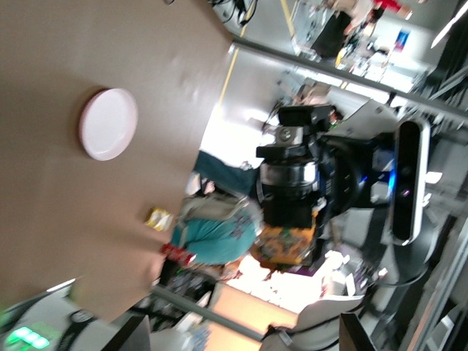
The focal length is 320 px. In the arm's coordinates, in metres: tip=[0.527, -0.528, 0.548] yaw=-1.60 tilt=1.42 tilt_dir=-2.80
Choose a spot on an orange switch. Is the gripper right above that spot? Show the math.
Orange switch: pixel (284, 243)
Spot straight below the gripper: left of the image
Error right in the image ~ 0.069 m
Error up in the image ~ -0.130 m
Image right, in the arm's axes = (cos(yaw), sin(yaw)) = (cos(-1.60), sin(-1.60)) = (-0.029, -1.000)
Image up, in the arm's axes = (-sin(yaw), cos(yaw)) = (1.000, -0.029)
Move = error right * image right + error up * image up = 0.069 * (-0.029, -1.000) + (-0.130) * (1.000, -0.029) = (-0.132, -0.065) m
New position = tip + move = (0.527, -0.528) + (-0.132, -0.065) = (0.395, -0.593) m
Length of the move = sqrt((-0.132)**2 + (-0.065)**2) = 0.147 m
Lined up (within 0.02 m)? 0.147 >= 0.02, so no
